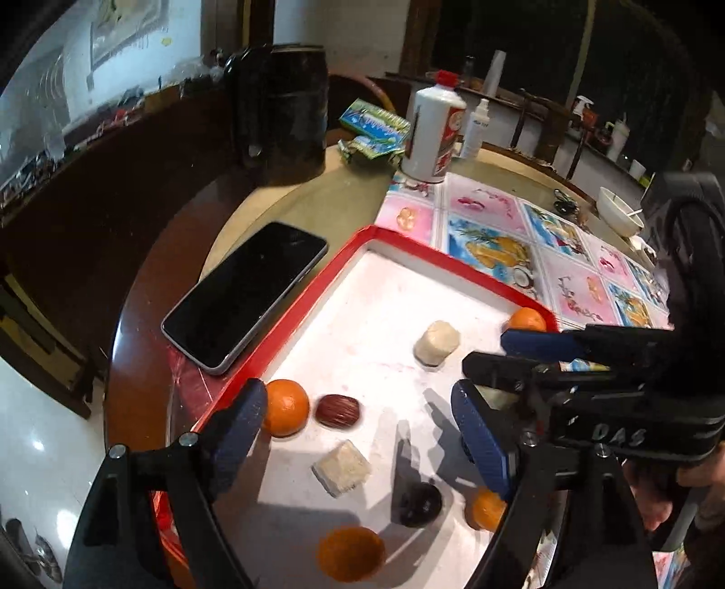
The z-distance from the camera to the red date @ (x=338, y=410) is 0.159 metres.
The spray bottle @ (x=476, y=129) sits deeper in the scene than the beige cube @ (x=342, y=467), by 0.367 metres.
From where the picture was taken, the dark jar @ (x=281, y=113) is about 0.325 metres away.
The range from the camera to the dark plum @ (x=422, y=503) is 0.123 metres.
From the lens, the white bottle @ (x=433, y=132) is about 0.335 metres away.
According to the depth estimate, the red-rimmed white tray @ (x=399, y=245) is 0.252 metres from the camera.
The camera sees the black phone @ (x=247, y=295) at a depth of 0.219 metres.
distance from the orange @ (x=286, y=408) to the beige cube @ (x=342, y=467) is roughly 0.045 metres
